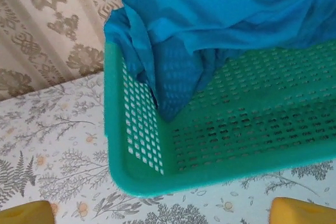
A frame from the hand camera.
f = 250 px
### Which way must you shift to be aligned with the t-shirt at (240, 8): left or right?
right

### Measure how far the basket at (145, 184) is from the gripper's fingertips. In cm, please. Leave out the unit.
10.5

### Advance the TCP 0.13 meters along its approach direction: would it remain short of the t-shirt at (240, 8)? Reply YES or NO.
YES

